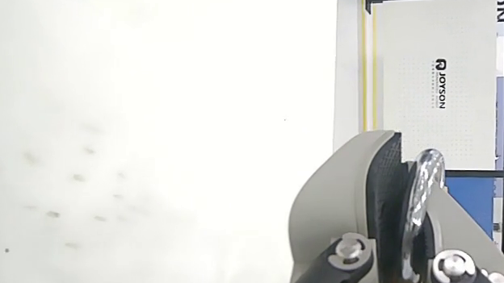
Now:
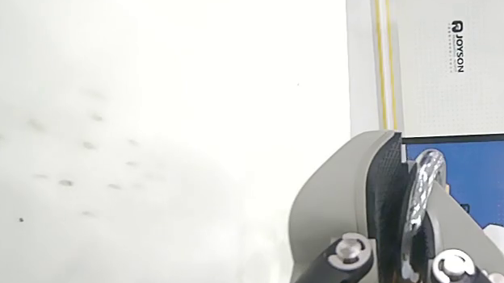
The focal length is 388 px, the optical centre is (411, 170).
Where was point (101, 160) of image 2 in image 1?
[89, 192]
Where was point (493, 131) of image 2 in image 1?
[471, 167]
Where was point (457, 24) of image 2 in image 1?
[441, 62]
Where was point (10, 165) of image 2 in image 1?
[1, 196]
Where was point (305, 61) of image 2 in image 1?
[293, 97]
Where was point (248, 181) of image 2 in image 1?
[229, 213]
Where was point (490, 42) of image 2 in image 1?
[472, 81]
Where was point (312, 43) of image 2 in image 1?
[302, 80]
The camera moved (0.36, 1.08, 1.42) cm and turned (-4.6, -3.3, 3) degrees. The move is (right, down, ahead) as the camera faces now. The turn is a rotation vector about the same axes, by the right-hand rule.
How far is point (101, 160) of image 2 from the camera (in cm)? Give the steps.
In image 1: (89, 192)
Lens distortion: too large to triangulate
Depth: about 22.6 cm
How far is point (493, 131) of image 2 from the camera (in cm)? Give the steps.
In image 1: (471, 167)
Lens distortion: small
Without the rotation = (471, 167) rotated by (4.6, 3.3, -3) degrees = (493, 132)
Parallax in y = 132 - 131 = 1 px, too small to triangulate
Depth: about 317.5 cm
